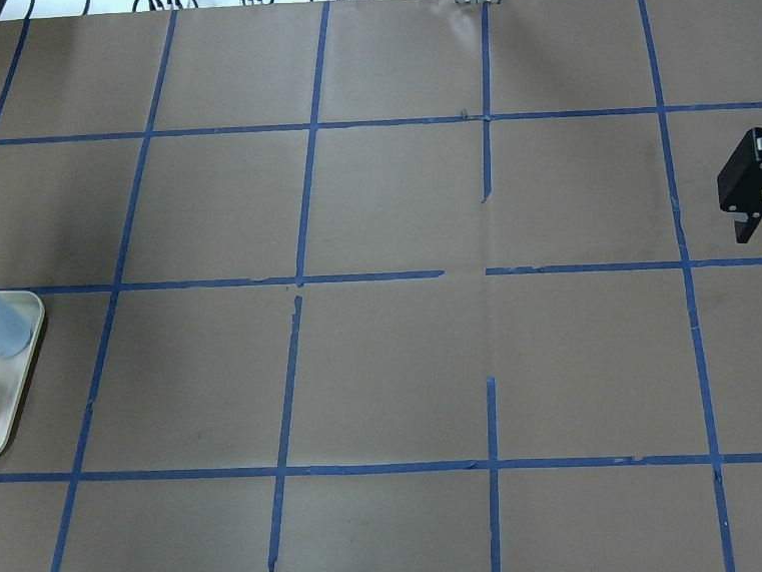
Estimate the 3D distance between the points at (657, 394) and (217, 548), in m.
0.52
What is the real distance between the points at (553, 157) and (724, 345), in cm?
33.1
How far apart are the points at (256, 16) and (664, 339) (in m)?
0.78
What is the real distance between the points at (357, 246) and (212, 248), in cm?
19.4
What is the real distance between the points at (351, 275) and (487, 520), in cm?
34.5
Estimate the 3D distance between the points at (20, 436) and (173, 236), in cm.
29.9
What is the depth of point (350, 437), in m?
0.80
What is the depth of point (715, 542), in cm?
74.1
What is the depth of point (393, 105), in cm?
99.7
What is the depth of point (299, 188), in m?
0.95
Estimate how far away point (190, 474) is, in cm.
79.8
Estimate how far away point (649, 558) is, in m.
0.74
